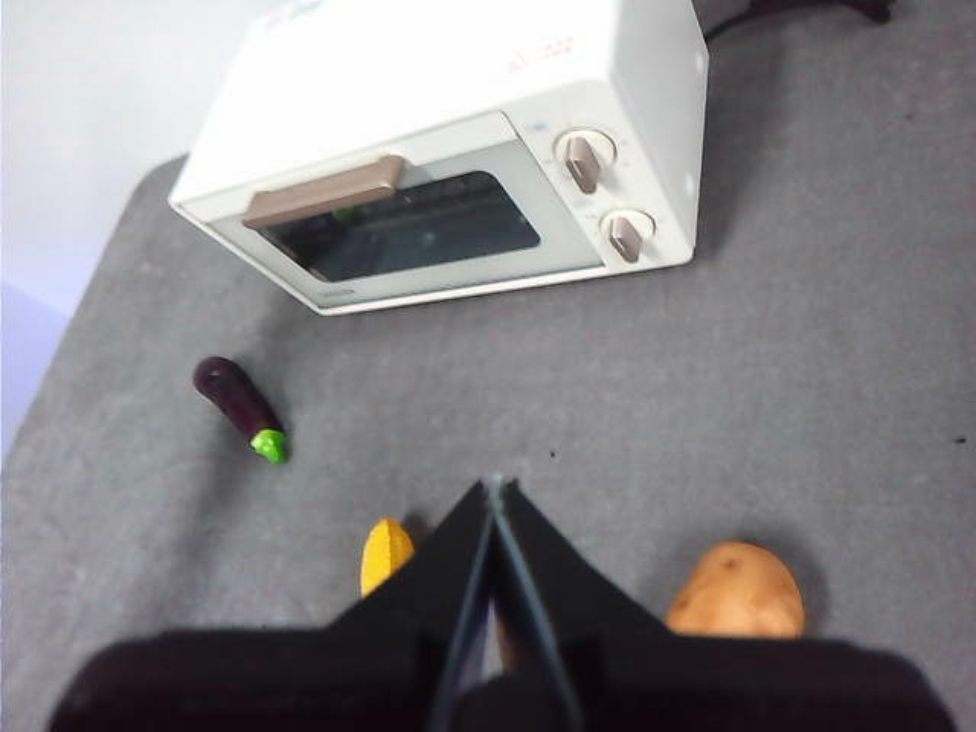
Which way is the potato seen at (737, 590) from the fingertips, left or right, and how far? right 12.2 cm
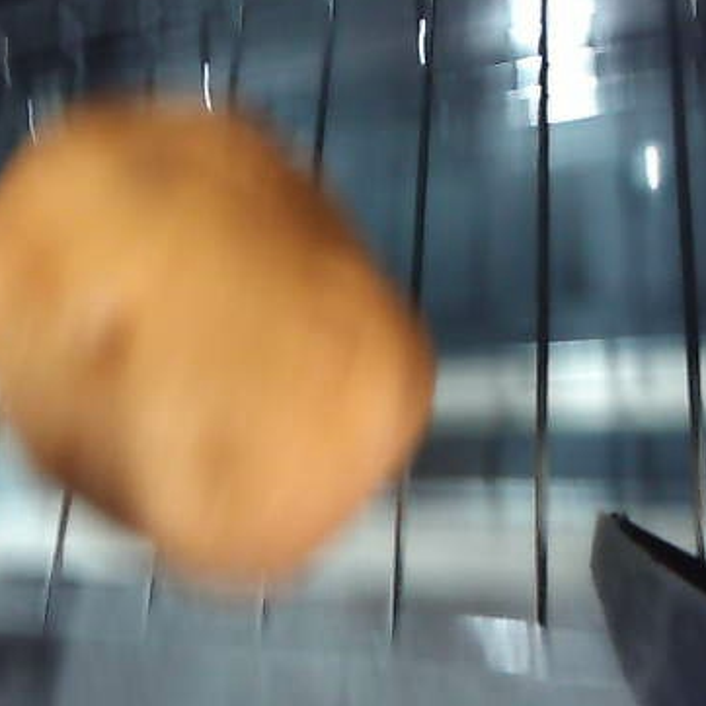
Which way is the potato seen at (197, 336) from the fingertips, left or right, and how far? left 1.3 cm
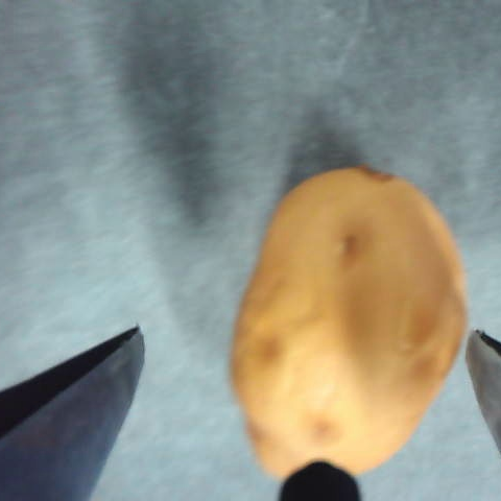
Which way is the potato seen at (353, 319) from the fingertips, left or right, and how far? right 1.0 cm
